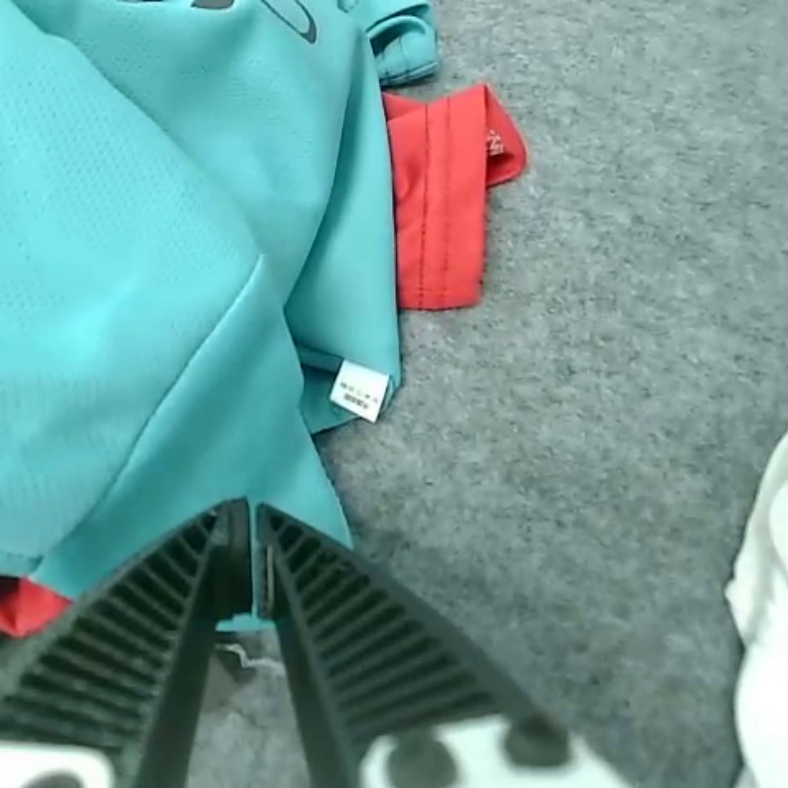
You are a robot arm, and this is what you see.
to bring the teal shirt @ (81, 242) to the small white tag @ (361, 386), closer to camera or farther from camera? farther
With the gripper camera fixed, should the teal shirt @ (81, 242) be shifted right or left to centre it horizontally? right
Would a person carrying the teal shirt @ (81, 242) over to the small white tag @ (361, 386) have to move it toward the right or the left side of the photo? right
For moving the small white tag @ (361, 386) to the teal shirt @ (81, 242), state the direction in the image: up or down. up
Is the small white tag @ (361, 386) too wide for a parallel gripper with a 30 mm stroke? no
